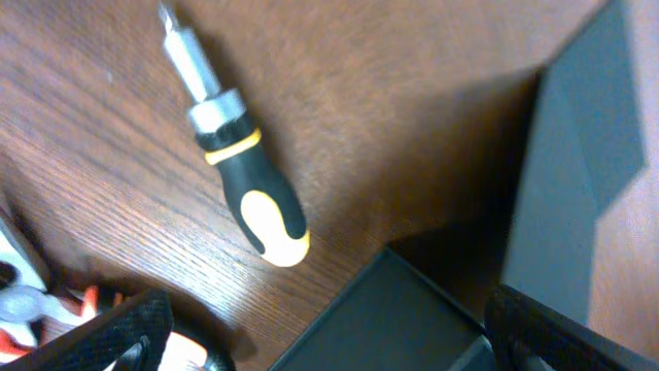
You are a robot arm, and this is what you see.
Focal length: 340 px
The side of the gripper that the screwdriver located at (259, 194) is on is the left.
Depth-wise, along the approach, the screwdriver located at (259, 194) lies in front of the fingers by five centimetres.
